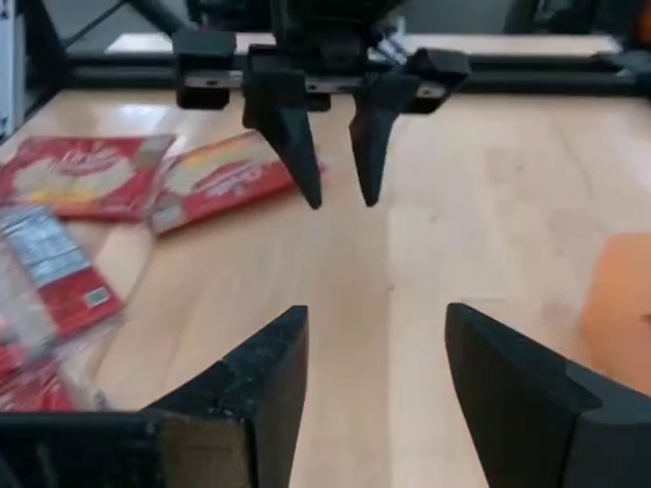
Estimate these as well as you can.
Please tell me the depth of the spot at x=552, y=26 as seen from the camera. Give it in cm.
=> About 235.6 cm.
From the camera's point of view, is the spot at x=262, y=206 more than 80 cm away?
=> No.
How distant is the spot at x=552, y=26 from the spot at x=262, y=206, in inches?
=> About 103.3 in.
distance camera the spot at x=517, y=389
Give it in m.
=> About 0.071 m.
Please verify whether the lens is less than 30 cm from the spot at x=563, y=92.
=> No.
